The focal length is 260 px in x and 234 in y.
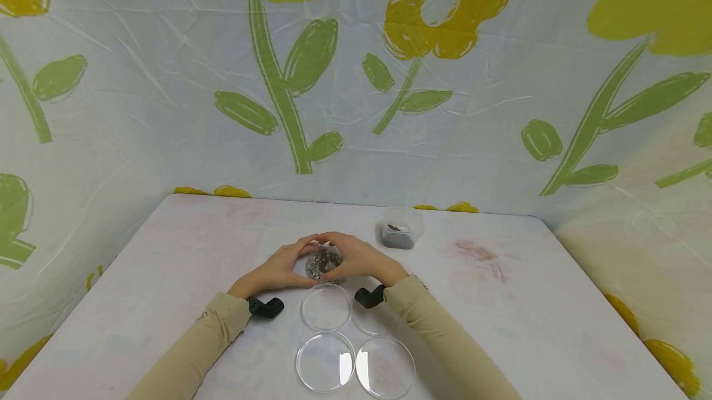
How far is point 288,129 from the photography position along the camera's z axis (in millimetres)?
536

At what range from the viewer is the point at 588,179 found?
606mm

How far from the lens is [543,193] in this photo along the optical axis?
65.1cm

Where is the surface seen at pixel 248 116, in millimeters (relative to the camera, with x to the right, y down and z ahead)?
(-191, -175, 506)

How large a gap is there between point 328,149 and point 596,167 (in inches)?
23.56

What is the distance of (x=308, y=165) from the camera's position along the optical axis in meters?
0.599

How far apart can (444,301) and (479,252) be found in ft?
0.564

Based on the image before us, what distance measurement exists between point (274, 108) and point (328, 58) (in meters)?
0.143

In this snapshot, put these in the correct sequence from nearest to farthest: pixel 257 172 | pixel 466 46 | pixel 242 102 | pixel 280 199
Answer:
pixel 466 46
pixel 242 102
pixel 257 172
pixel 280 199

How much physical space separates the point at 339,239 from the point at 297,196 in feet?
0.803

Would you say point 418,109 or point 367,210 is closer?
point 418,109

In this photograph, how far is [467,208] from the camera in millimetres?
719

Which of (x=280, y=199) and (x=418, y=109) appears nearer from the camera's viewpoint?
(x=418, y=109)

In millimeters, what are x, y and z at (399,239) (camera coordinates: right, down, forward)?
(122, 105, 609)

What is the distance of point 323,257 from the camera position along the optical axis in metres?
0.559

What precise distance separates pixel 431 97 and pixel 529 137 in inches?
9.77

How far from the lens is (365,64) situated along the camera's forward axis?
436mm

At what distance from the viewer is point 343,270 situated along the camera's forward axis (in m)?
0.451

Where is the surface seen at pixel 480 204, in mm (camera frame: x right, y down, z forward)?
(358, 15, 701)

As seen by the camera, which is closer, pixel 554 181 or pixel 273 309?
pixel 273 309

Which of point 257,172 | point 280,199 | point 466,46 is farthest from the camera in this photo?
point 280,199

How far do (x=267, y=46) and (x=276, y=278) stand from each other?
1.407 feet

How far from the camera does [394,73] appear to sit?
446mm
